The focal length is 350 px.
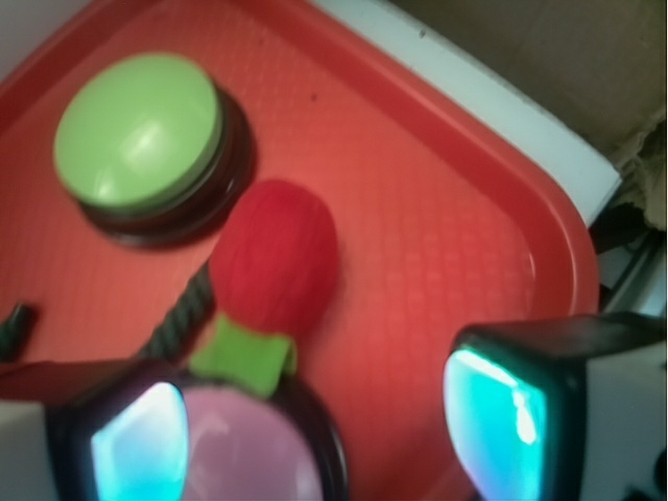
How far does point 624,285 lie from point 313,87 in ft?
0.557

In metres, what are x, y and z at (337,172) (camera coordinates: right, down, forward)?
(0.009, -0.038, 0.159)

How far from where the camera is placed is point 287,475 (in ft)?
0.323

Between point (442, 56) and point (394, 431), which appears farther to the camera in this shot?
point (442, 56)

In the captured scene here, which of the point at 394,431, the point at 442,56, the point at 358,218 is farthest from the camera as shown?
the point at 442,56

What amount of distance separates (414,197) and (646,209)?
0.343 ft

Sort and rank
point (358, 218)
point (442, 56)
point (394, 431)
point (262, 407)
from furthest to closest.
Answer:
point (442, 56)
point (358, 218)
point (394, 431)
point (262, 407)

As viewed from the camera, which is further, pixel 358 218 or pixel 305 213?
pixel 358 218

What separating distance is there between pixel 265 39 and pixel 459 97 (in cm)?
10.9

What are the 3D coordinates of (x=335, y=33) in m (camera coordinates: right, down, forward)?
(0.009, -0.108, 0.164)

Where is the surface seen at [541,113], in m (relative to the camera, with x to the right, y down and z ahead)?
(0.114, -0.072, 0.167)

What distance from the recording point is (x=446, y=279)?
143 millimetres

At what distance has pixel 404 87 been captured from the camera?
153 mm

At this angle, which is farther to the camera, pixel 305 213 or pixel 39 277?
pixel 39 277

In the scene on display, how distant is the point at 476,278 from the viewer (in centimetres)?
14.2

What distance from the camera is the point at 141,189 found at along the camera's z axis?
126mm

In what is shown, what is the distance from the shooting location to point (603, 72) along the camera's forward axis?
14.5 cm

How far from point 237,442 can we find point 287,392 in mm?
21

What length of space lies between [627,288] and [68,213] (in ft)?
0.844

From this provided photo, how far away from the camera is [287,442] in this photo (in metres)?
0.101

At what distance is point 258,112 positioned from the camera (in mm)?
171

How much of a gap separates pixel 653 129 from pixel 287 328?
0.192m

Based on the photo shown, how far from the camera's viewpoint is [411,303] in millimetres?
141
